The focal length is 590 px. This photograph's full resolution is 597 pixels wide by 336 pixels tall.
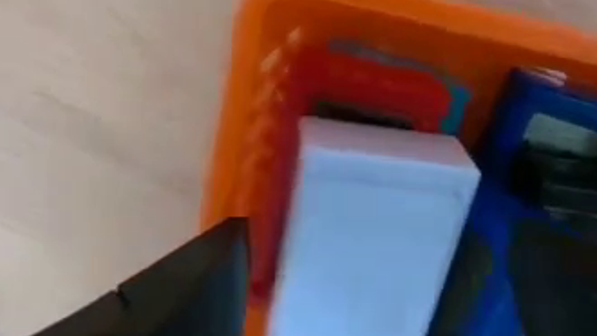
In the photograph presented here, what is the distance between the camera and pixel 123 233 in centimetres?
18.1

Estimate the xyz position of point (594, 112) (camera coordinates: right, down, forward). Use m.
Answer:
(0.061, -0.011, 0.117)

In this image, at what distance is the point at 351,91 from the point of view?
11.3 cm

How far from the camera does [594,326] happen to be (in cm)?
7.7

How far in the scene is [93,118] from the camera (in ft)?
0.542

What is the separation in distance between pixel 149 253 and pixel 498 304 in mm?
106

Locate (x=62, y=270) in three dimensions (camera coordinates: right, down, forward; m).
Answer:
(-0.074, 0.032, 0.187)

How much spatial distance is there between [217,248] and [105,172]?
0.309ft

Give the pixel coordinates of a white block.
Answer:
(362, 255)

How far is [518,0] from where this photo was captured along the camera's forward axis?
0.149 m

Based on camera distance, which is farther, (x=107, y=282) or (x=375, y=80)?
(x=107, y=282)

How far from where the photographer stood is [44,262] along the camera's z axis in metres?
0.186

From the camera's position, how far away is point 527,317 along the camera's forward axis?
0.097m

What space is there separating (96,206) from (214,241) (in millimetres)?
96

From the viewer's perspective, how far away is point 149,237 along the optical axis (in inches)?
7.15

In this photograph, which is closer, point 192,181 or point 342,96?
point 342,96

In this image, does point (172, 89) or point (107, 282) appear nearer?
point (172, 89)

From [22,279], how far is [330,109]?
0.421 ft
